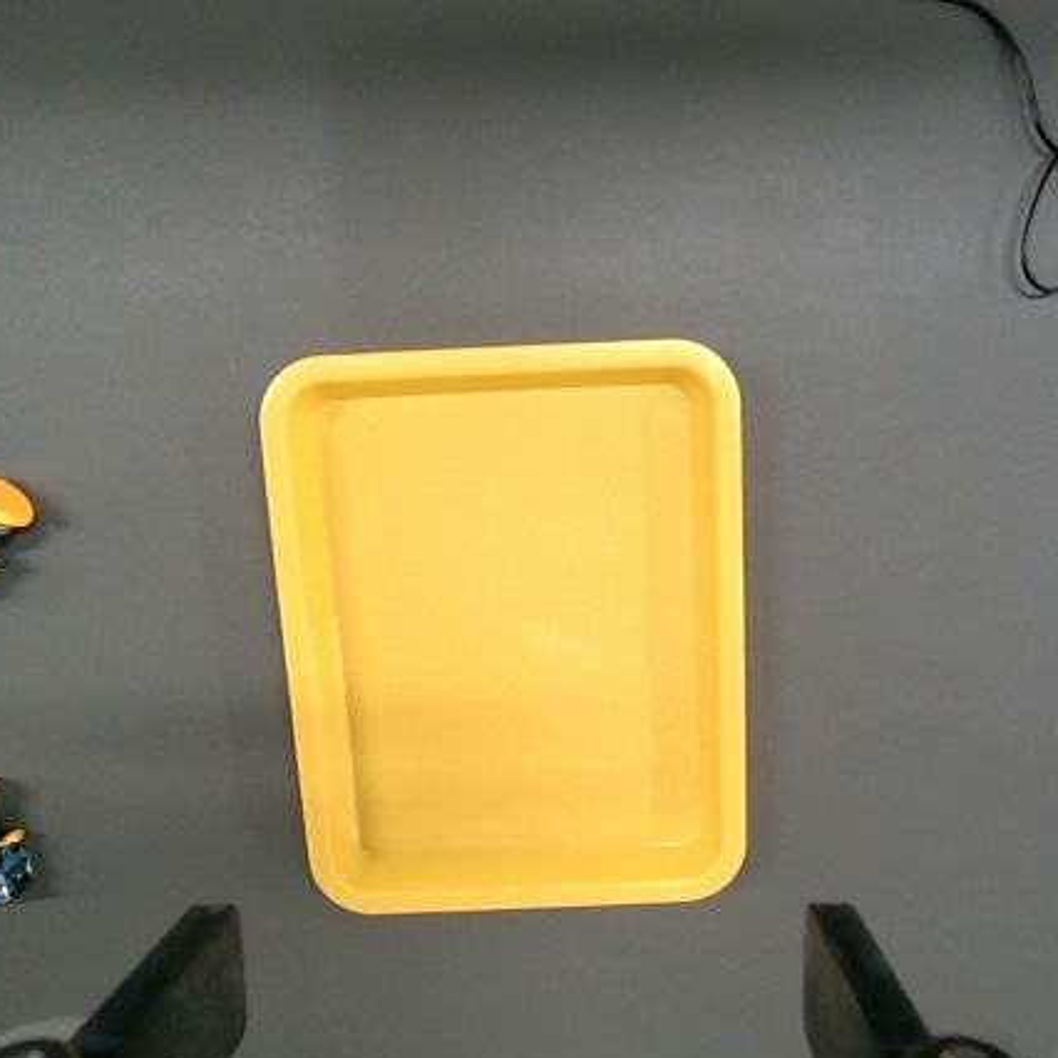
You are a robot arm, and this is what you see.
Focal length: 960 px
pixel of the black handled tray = no black handled tray in this image
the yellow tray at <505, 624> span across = 267 mm
